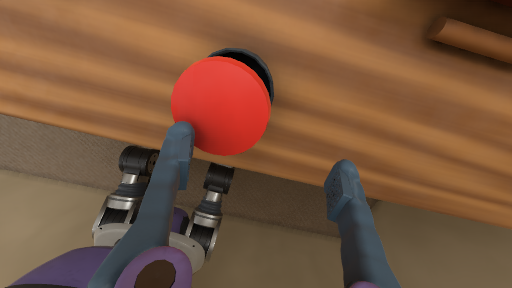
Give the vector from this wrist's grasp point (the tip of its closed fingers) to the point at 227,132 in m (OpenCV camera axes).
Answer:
(-0.025, -0.017, -0.011)

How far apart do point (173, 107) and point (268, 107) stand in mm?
64

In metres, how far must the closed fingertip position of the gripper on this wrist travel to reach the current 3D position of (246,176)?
1.099

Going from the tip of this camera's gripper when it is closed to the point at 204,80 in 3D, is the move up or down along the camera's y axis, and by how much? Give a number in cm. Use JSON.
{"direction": "up", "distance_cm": 4.8}

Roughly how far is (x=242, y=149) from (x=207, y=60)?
63 mm

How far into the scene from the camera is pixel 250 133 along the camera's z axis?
0.414 feet

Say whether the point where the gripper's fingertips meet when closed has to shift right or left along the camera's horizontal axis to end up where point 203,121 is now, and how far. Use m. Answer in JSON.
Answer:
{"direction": "left", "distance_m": 0.041}

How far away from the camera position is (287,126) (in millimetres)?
231

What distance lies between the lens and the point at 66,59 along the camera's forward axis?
0.671 feet

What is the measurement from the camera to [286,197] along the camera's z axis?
50.58 inches

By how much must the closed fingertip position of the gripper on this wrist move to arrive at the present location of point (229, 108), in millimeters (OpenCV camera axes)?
(-23, -32, -19)

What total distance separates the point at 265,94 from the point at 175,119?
6.4cm

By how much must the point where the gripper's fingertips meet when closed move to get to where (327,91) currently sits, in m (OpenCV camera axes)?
(0.077, -0.070, 0.074)

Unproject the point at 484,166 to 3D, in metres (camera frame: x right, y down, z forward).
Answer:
(0.311, 0.031, 0.246)

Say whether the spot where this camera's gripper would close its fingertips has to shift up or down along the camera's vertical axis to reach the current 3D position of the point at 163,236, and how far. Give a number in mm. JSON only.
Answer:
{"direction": "down", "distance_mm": 21}

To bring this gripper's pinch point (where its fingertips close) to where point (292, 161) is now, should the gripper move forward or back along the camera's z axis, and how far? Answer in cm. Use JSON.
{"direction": "forward", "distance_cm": 12.0}

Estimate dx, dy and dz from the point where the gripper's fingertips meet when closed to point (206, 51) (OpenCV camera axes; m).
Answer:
(-0.059, -0.109, 0.059)

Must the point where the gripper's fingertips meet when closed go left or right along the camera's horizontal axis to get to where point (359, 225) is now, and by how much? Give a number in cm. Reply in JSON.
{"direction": "right", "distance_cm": 4.3}

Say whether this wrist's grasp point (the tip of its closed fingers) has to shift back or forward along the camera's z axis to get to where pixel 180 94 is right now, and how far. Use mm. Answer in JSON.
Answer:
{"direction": "back", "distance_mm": 19}

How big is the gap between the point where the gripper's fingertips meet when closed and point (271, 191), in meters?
1.179
